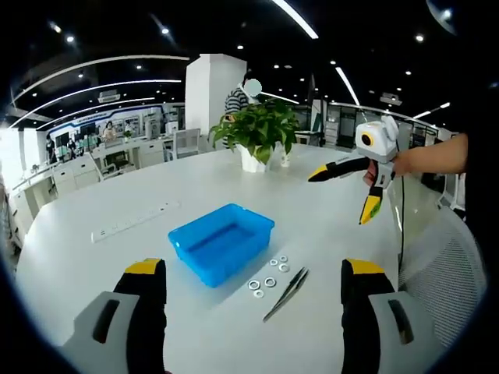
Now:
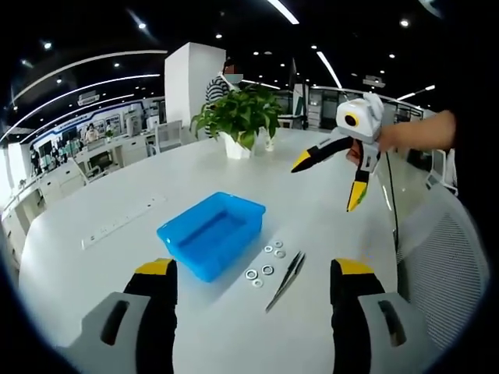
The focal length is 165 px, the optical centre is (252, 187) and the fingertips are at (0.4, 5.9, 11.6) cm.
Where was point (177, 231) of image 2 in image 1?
[187, 237]
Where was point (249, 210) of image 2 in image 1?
[258, 224]
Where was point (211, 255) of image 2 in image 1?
[218, 263]
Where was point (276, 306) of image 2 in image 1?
[274, 317]
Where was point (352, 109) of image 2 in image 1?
[368, 129]
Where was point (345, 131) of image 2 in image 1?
[362, 151]
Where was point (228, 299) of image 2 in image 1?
[230, 306]
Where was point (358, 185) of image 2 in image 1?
[371, 199]
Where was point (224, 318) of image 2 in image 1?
[223, 323]
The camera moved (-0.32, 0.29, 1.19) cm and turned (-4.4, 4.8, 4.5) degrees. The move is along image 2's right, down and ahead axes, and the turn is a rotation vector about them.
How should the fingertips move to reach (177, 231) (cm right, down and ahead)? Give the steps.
In image 1: (187, 237)
Lens distortion: small
With the camera's turn undone = (187, 237) rotated by (4.4, -4.8, -4.5) degrees = (176, 231)
Shift in x = 176 - 177 = -1 px, too small to triangulate
Depth ≈ 27.4 cm
Right of the camera ≈ -13.9 cm
Down from the camera ≈ 8.2 cm
From the fingertips = (right, down, depth) - fingertips = (-13.9, 8.2, 27.4) - (0.4, 5.9, 11.6) = (-14.3, 2.3, 15.8) cm
Between the fingers? no
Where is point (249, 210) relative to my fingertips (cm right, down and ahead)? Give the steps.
In image 1: (258, 224)
Lens distortion: small
With the camera's turn undone = (258, 224) rotated by (4.4, -4.8, -4.5) degrees = (247, 211)
Shift in x = 247 - 249 = -2 px, too small to triangulate
Depth ≈ 32.1 cm
Right of the camera = (x - centre x) * depth / focal length = (249 - 252) * 32.1 / 165 = -0.6 cm
Down from the camera = (y - centre y) * depth / focal length = (210 - 187) * 32.1 / 165 = 4.5 cm
From the fingertips = (right, down, depth) - fingertips = (-0.6, 4.5, 32.1) - (0.4, 5.9, 11.6) = (-1.0, -1.4, 20.5) cm
Between the fingers? no
